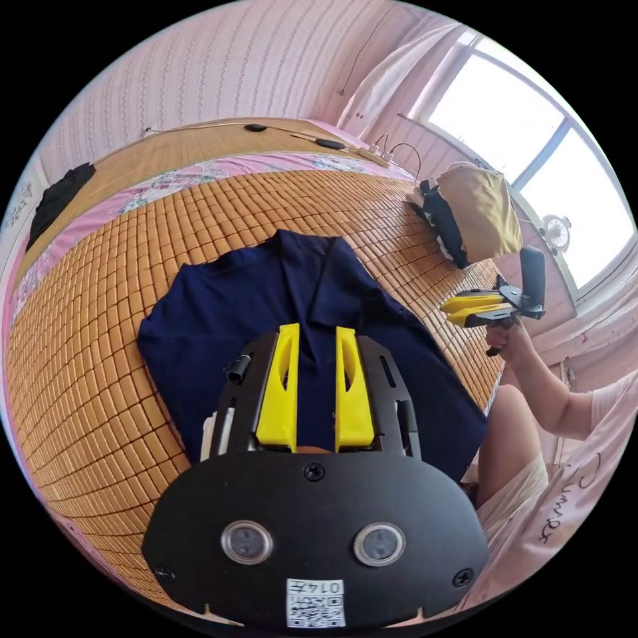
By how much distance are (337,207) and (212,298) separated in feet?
1.284

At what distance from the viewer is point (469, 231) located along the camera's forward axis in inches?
15.69

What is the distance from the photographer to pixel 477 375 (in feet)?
1.178

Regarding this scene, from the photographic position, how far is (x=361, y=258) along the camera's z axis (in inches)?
15.08

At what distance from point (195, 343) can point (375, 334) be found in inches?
10.95

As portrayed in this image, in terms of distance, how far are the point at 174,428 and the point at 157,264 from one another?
0.867 ft

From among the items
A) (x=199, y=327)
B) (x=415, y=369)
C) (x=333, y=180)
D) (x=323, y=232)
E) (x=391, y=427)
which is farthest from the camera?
(x=333, y=180)

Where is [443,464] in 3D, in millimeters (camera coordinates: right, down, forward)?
(222, 251, 237)

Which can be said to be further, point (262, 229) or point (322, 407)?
point (262, 229)

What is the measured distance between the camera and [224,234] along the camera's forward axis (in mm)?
303

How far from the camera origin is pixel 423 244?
50.8 cm

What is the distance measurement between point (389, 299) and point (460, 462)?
0.365 meters

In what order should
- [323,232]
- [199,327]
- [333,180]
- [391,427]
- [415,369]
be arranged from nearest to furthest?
[391,427], [199,327], [415,369], [323,232], [333,180]

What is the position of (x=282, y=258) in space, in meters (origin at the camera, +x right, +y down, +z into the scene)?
(-0.068, -0.117, 0.313)

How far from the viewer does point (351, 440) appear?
0.060m

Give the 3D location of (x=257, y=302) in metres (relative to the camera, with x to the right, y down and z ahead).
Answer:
(-0.093, -0.032, 0.264)

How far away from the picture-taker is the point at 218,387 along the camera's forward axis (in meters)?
0.202

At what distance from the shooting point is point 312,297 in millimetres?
302

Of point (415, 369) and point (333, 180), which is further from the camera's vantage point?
point (333, 180)

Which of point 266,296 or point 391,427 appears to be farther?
point 266,296

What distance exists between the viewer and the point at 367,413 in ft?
0.225

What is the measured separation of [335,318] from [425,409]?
22.0 cm

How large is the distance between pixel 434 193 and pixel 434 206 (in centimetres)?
4.7
